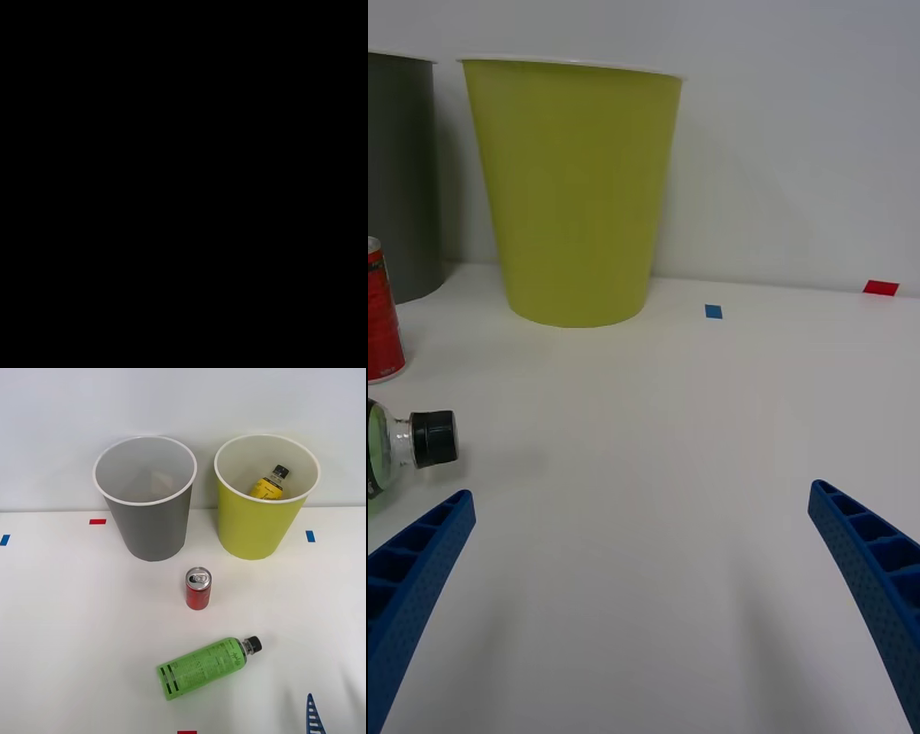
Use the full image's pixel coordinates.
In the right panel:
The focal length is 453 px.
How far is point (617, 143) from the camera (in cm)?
36.9
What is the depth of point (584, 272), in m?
0.431
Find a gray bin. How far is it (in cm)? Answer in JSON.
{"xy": [402, 173], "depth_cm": 42.7}
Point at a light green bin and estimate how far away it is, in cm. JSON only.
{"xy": [575, 189], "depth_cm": 38.4}
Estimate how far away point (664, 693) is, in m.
0.188
